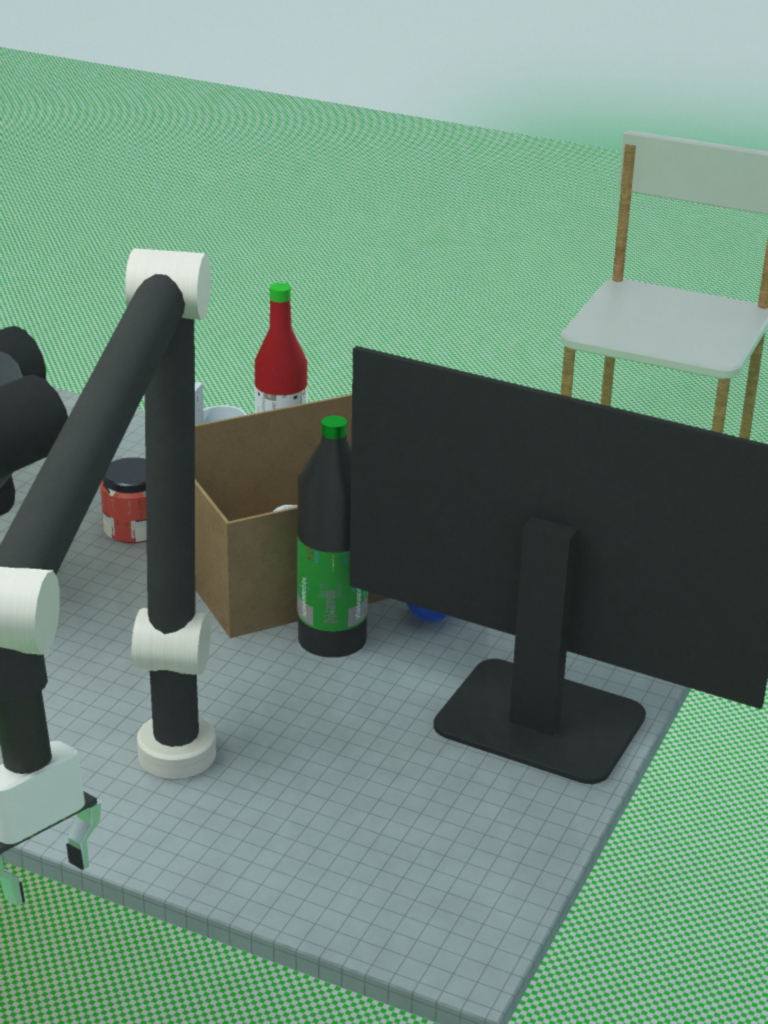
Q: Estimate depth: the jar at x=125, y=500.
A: 236cm
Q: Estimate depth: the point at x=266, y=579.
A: 219cm
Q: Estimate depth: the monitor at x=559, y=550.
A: 191cm
